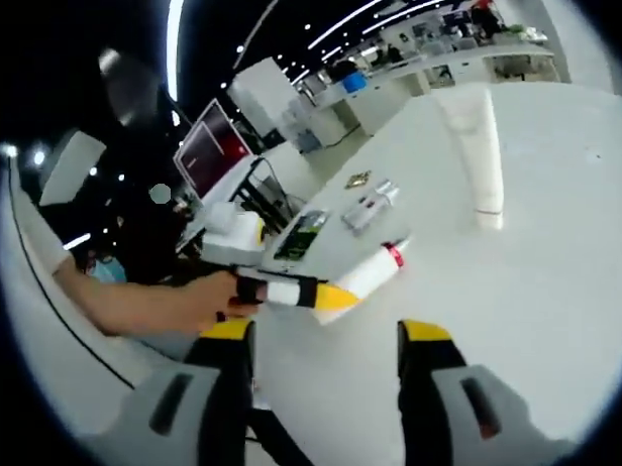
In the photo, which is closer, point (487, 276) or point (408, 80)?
point (487, 276)

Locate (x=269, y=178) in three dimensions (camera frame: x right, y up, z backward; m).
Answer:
(-0.411, 0.533, -1.985)

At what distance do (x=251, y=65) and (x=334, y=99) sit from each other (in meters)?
2.759

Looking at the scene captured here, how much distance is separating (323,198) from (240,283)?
1.332 ft

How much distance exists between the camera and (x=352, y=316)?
0.262m

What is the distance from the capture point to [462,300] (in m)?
0.178

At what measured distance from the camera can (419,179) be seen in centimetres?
36.7

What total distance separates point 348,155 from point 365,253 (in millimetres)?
2793

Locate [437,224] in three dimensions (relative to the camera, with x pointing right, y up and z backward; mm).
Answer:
(184, 12, -270)

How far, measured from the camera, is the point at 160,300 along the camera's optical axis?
7.40 inches

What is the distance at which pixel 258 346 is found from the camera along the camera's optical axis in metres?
0.327

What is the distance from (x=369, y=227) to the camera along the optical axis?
368mm

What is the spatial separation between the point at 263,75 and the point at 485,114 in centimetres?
519.1

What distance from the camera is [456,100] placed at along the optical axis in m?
0.128

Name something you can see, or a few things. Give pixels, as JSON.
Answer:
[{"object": "bench", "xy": [532, 284]}]

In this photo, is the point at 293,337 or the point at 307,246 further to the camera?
the point at 307,246

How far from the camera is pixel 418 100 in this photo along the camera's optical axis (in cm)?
72.6

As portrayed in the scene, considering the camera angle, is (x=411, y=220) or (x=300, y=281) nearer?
(x=300, y=281)
